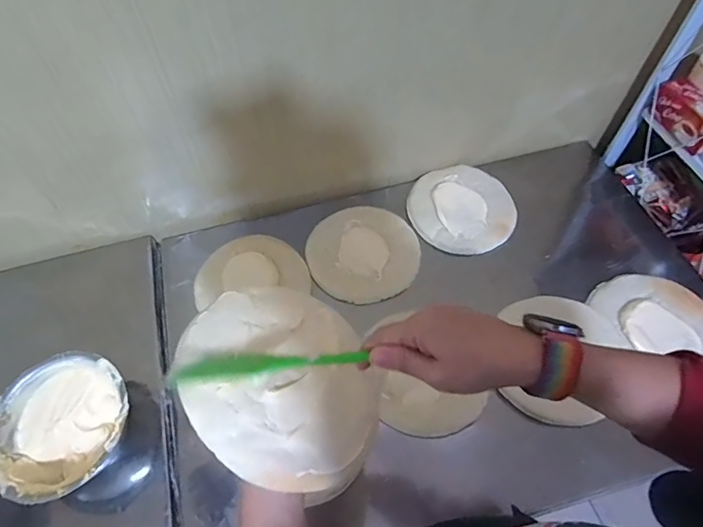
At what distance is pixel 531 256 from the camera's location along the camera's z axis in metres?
0.844

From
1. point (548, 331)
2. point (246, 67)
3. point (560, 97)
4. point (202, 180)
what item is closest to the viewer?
point (548, 331)

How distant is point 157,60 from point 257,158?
240 mm

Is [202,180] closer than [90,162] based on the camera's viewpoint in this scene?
No

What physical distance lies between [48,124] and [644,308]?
36.84 inches

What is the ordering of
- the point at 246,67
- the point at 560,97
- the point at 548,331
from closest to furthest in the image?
the point at 548,331 → the point at 246,67 → the point at 560,97

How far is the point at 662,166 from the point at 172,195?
3.114 feet

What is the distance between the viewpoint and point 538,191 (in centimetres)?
92.9

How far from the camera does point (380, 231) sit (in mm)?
850

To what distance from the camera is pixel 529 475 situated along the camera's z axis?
715mm

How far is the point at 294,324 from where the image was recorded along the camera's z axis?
450 millimetres

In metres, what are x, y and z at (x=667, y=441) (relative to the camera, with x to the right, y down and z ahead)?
(0.223, 0.126, 0.342)

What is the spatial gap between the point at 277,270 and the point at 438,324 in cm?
50.7

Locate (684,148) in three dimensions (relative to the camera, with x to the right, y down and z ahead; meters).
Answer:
(0.561, -0.195, 0.817)

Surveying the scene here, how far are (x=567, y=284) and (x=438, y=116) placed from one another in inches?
14.62

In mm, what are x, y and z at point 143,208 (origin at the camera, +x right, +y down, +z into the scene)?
(-385, -102, 830)

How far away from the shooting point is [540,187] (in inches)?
36.79

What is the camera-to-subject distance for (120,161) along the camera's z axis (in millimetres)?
736

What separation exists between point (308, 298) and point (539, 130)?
0.694 metres

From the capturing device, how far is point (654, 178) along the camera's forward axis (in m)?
0.919

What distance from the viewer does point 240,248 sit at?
0.826 meters

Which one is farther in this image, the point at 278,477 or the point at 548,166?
the point at 548,166

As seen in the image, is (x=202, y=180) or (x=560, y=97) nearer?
(x=202, y=180)
